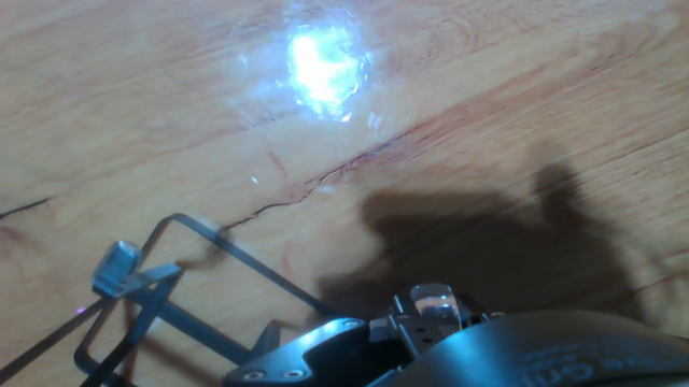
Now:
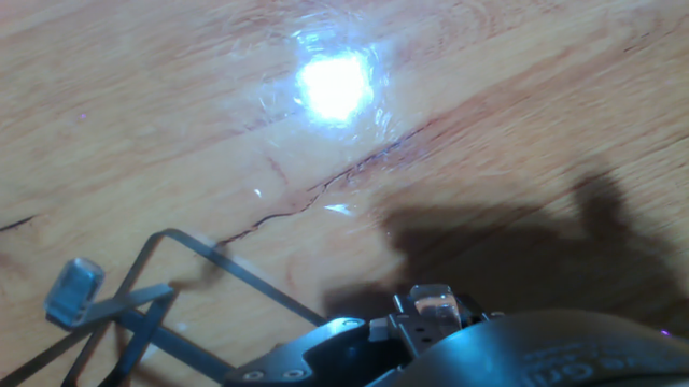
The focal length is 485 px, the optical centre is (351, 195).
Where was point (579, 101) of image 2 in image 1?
[550, 112]
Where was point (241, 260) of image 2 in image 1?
[242, 244]
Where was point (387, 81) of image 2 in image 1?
[379, 87]
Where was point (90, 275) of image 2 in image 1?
[132, 255]
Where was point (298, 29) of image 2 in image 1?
[301, 36]
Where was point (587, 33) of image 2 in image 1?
[559, 52]
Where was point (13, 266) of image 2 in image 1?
[30, 243]
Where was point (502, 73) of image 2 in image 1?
[483, 85]
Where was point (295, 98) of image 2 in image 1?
[296, 99]
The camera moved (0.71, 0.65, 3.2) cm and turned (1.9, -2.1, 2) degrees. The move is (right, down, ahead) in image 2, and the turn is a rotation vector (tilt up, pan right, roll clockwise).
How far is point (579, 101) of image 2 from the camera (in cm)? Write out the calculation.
Same point in image 1: (550, 112)
Lens distortion: small
Without the rotation = (550, 112) rotated by (-1.9, 2.1, -2) degrees = (567, 120)
Disparity in y = 120 - 101 = 19 px
Pixels from centre = 120 - 195 = -75 px
Depth = (focal length × move down - pixels from centre × move ahead) / disparity = (485 × 0.65 - (-75) × 3.2) / 19 = (315.25 - (-240)) / 19 = 555.25 / 19 = 29.2 cm
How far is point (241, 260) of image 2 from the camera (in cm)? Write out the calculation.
Same point in image 1: (242, 244)
Lens distortion: small
Without the rotation = (242, 244) rotated by (-1.9, 2.1, -2) degrees = (262, 263)
Disparity in x = 262 - 241 = 21 px
Pixels from centre = 262 - 351 = -89 px
Depth = (focal length × move right - pixels from centre × move ahead) / disparity = (485 × 0.71 - (-89) × 3.2) / 21 = (344.35 - (-284.8)) / 21 = 629.15 / 21 = 30.0 cm
